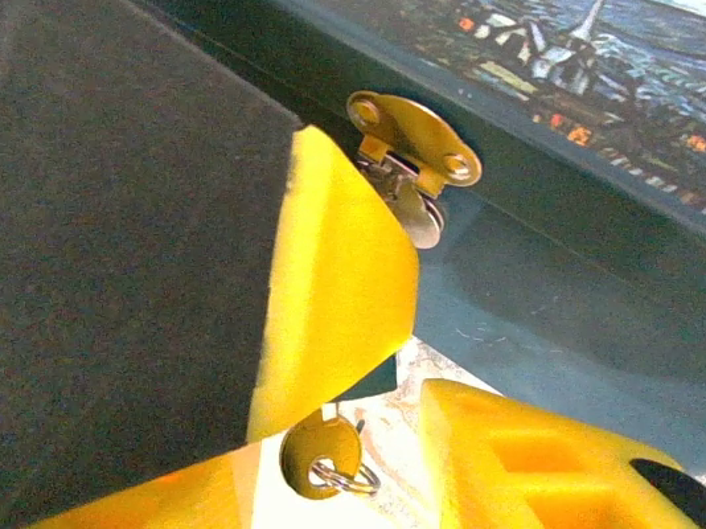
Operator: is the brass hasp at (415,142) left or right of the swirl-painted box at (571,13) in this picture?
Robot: Left
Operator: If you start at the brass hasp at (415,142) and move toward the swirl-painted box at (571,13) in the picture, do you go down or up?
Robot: Up
